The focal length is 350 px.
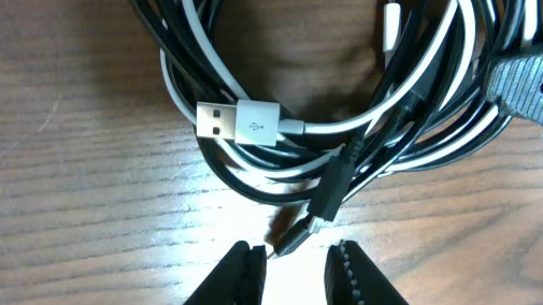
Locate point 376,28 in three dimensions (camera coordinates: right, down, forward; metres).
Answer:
(0.041, -0.048, 0.130)

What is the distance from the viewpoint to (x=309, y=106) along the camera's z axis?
13.7cm

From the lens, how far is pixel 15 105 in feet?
0.389

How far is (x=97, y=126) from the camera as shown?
0.125 meters

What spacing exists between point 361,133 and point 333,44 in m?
0.036

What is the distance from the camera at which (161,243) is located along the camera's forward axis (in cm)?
14.6

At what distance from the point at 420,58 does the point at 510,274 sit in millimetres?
157

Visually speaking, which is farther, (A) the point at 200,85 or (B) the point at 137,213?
(B) the point at 137,213

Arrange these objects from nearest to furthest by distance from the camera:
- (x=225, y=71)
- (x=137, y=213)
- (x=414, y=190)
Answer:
(x=225, y=71) < (x=137, y=213) < (x=414, y=190)

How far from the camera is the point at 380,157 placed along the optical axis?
0.418 feet

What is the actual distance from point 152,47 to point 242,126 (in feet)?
0.137

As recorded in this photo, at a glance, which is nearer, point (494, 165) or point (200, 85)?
point (200, 85)

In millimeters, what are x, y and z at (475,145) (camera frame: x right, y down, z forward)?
(79, -3, 128)

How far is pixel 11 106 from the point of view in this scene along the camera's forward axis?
11.8 centimetres

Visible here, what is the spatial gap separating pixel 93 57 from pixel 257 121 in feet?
0.192

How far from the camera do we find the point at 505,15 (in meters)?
0.100

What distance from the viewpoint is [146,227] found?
14.2 centimetres

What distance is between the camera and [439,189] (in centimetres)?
16.4

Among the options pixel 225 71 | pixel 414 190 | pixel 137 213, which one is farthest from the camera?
pixel 414 190

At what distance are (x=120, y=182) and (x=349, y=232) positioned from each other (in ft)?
0.329

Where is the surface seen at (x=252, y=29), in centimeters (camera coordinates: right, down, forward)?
(-0.7, -4.4, 12.3)

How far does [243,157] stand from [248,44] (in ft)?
0.132

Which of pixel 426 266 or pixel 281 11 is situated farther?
pixel 426 266
